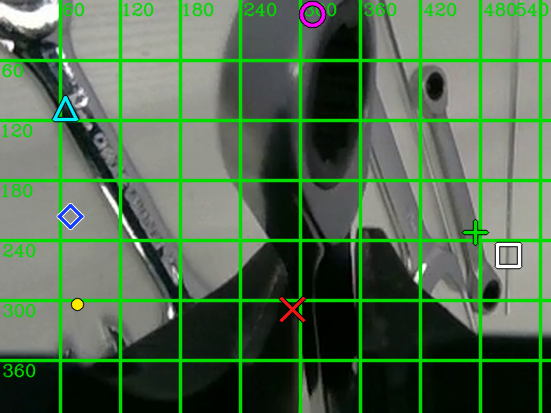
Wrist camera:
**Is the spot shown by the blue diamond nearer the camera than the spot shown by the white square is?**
yes

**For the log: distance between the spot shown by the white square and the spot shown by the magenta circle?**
approximately 29.7 cm

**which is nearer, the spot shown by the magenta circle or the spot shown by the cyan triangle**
the spot shown by the magenta circle

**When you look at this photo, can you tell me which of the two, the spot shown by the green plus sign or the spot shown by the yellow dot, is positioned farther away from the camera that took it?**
the spot shown by the green plus sign

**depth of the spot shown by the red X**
approximately 12.1 cm

